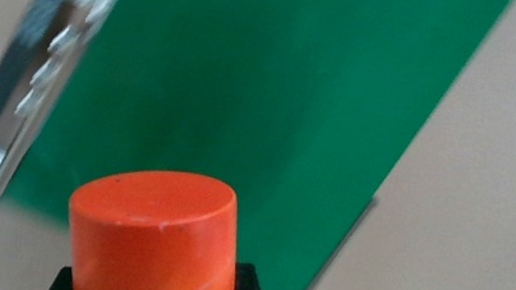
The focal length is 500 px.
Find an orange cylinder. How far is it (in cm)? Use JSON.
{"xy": [152, 231], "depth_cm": 11.4}
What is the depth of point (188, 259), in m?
0.119
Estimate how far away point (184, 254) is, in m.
0.118
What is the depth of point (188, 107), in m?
0.203
